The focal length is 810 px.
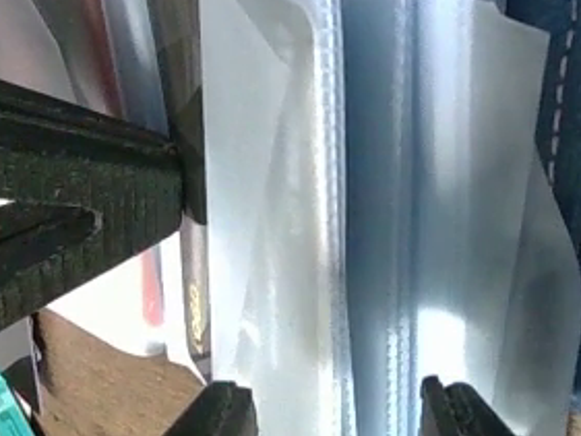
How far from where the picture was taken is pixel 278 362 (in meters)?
0.117

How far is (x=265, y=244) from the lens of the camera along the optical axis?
0.109 m

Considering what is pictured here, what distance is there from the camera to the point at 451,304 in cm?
9.6

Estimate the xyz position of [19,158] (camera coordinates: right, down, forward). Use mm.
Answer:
(-39, -9, 118)

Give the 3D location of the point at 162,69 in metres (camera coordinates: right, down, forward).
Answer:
(-0.020, -0.024, 0.129)

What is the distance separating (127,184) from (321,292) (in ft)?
0.147

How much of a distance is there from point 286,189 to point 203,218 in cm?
3.6

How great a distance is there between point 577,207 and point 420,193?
17mm

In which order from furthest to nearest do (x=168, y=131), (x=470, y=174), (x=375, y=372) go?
(x=168, y=131), (x=375, y=372), (x=470, y=174)

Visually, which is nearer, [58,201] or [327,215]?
[327,215]

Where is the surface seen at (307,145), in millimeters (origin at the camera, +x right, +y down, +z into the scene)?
(2, -8, 91)

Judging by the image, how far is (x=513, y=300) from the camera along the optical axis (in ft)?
0.299

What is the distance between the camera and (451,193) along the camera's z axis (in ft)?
0.288

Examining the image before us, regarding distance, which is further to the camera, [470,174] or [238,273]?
[238,273]

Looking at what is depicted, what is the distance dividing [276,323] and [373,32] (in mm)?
47

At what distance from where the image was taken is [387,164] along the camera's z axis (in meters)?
0.090

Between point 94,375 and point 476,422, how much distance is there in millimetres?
171

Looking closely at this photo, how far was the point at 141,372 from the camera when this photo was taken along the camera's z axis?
0.208 m

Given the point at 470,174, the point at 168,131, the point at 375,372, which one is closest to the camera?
the point at 470,174

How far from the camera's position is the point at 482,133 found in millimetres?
81

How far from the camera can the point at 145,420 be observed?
0.219 metres

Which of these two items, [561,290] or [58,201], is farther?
[58,201]
